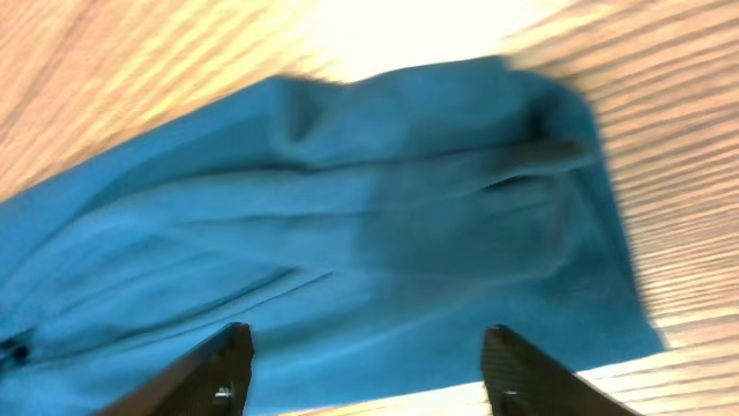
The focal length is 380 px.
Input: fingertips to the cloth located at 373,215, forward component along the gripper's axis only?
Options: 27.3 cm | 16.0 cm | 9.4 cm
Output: 9.4 cm
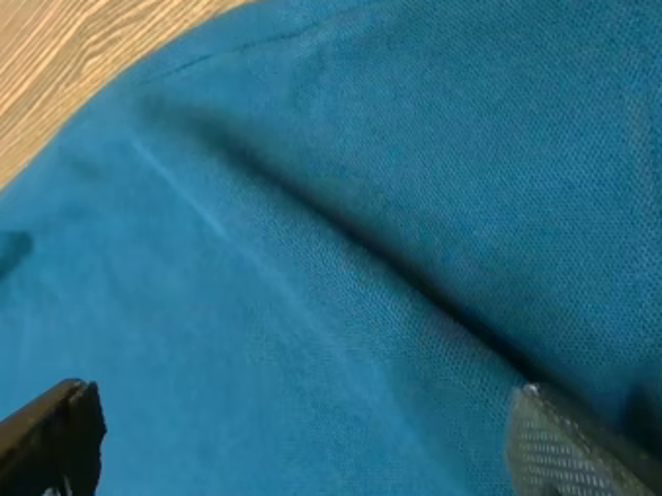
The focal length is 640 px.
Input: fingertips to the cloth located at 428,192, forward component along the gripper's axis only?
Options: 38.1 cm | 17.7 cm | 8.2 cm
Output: 8.2 cm
